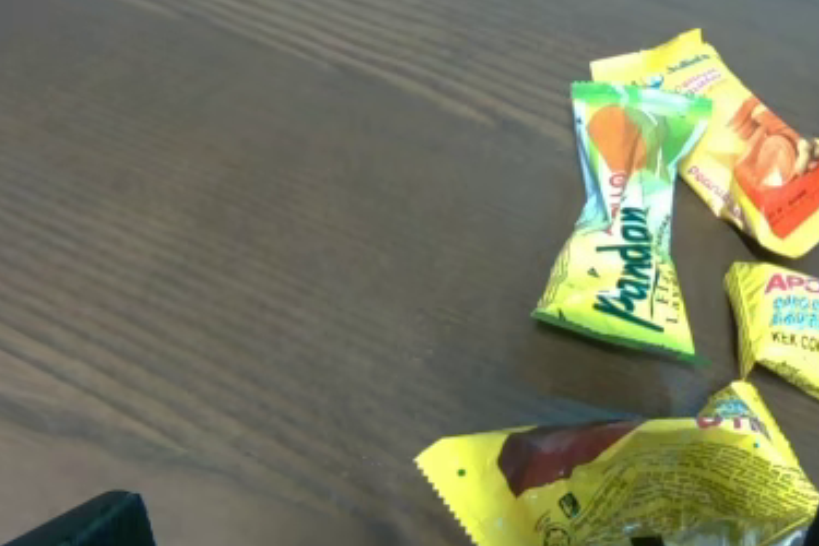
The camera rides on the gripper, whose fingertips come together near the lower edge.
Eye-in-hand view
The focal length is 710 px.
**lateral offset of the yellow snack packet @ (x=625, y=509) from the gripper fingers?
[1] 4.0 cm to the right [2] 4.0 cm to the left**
[1] 4.0 cm to the right

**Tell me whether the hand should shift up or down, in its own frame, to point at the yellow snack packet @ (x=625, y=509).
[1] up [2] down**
[2] down

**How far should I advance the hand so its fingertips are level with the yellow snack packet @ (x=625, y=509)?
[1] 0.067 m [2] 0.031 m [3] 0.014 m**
[1] 0.067 m

